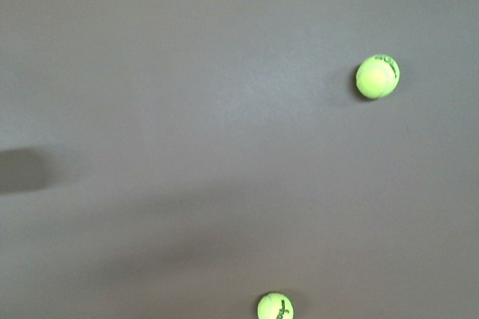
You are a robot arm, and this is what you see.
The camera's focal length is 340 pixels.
Seen from the camera, the tennis ball at (x=378, y=71) lies at a depth of 20.8in.
Side to side, the width of the tennis ball at (x=378, y=71) is about 2.5in.
